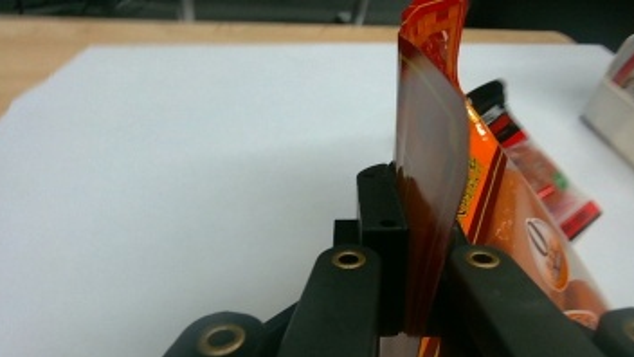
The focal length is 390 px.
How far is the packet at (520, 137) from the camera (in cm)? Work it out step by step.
Physical size ~ 14.9 cm
Endpoints: (483, 86), (585, 226)
Size in pixels = sqrt((585 - 483)**2 + (226 - 86)**2) = 173 px
Depth = focal length * physical size / size in pixels = 390 * 14.9 / 173 = 33.6 cm
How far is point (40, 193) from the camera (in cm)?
21.1
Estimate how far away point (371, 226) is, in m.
0.08
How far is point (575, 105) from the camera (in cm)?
47.1
